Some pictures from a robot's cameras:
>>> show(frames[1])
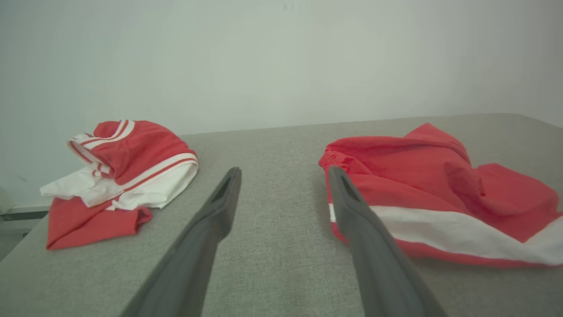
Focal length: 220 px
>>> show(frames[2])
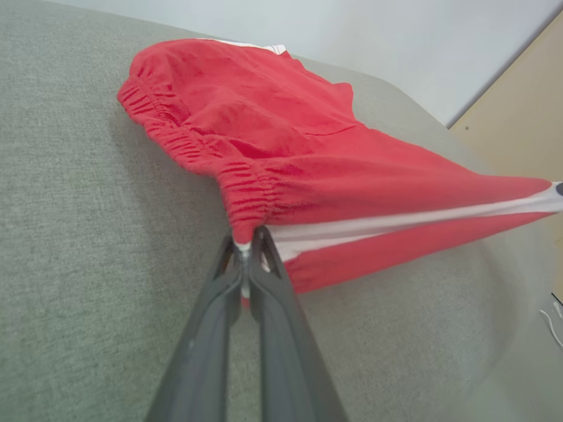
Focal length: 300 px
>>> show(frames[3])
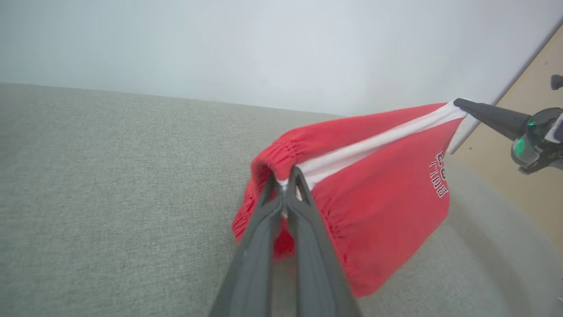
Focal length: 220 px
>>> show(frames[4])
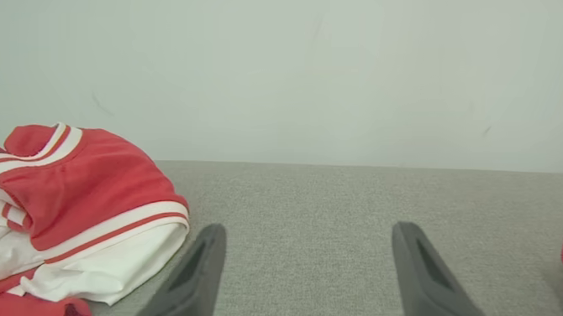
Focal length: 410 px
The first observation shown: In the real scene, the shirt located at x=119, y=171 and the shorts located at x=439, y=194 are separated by 34.9 cm, point to point.
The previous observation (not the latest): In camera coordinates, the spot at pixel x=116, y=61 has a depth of 42.3 cm.
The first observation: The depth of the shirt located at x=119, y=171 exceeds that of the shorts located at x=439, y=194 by 6.3 cm.
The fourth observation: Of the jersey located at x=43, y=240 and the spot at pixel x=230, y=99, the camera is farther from the spot at pixel x=230, y=99.
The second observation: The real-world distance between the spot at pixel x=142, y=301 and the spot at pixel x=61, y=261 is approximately 4.1 cm.
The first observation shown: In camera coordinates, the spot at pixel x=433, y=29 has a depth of 57.6 cm.
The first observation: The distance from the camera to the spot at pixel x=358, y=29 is 55.8 cm.
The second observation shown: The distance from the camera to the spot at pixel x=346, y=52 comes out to 77.7 cm.
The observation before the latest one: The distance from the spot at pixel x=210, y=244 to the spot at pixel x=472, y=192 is 53.1 cm.
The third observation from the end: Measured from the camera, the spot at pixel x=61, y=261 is 12.0 cm away.
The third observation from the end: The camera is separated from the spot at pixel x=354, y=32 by 74.5 cm.
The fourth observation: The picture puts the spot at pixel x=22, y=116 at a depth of 66.5 cm.
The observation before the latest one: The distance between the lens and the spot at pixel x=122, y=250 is 15.1 cm.
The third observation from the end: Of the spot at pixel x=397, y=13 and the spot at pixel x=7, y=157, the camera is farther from the spot at pixel x=397, y=13.
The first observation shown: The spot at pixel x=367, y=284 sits 6.8 cm from the camera.
